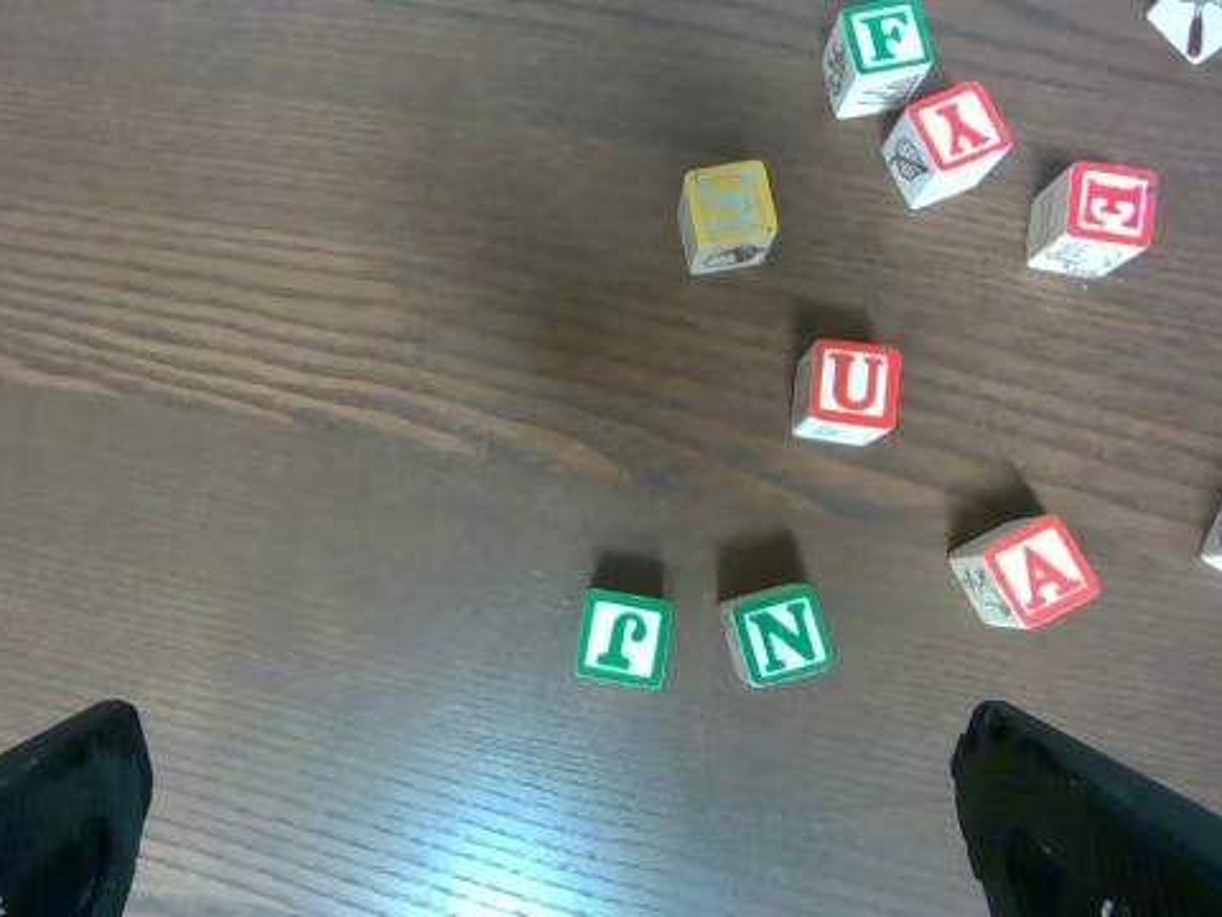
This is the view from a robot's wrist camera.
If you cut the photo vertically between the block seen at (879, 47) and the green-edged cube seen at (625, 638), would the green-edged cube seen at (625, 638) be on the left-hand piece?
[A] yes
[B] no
[A]

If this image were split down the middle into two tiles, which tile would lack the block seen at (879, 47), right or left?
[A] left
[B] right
[A]

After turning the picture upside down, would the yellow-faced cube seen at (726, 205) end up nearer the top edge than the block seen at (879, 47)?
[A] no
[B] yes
[B]

